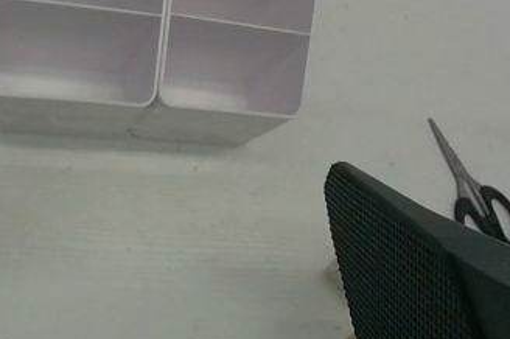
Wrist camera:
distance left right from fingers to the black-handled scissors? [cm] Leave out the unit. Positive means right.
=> 24.9
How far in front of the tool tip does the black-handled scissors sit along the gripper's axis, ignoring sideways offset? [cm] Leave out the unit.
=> 17.3
